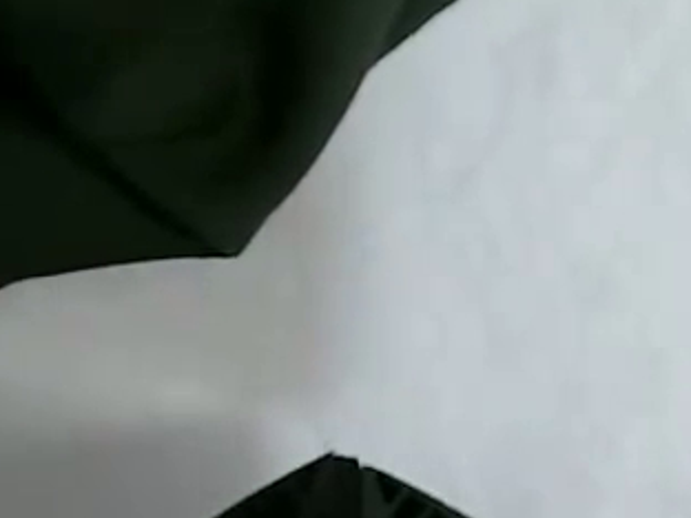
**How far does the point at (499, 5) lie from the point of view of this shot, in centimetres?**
Roughly 11.6 cm.

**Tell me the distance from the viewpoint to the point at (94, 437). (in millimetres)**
Roughly 137 mm.

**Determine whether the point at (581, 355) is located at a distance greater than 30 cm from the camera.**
No.

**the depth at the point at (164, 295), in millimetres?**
Roughly 130 mm.

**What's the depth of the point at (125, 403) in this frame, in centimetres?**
Roughly 13.5 cm.

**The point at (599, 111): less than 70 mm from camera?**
No.

